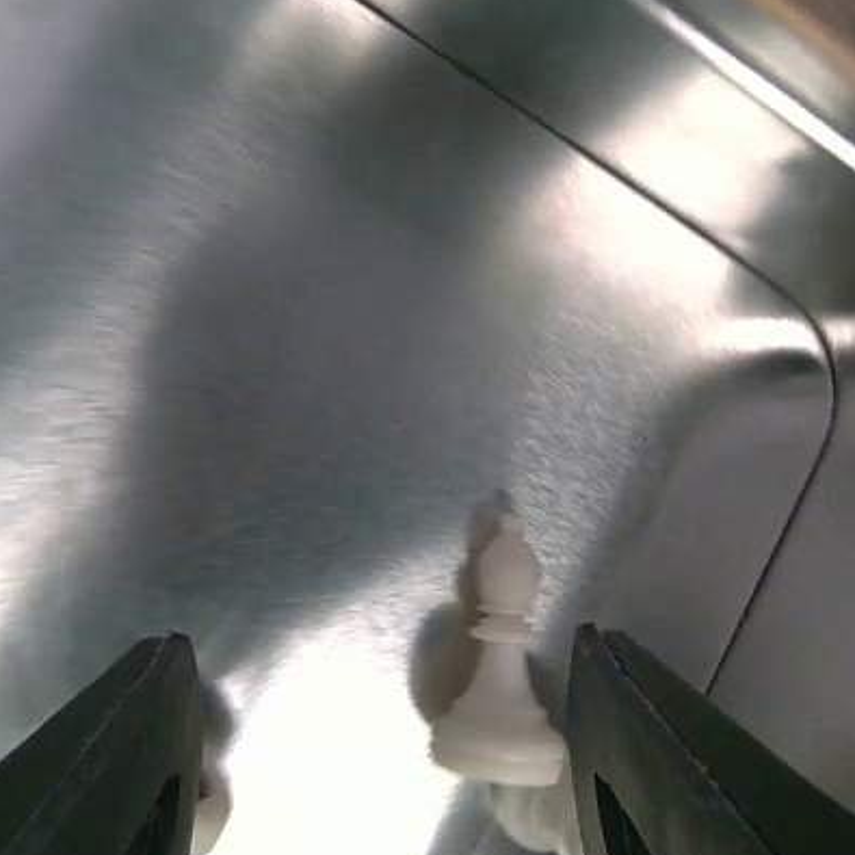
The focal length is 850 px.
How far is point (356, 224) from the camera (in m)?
0.132
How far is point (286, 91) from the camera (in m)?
0.130
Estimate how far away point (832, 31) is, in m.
0.156
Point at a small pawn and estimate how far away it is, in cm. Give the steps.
Location: (494, 737)
Opposite edges: (497, 524), (497, 782)
Apparent size = 782 - 524 = 258 px
Real size ~ 3.8 cm
Distance = focal length * real size / apparent size = 850 * 3.8 / 258 = 12.5 cm
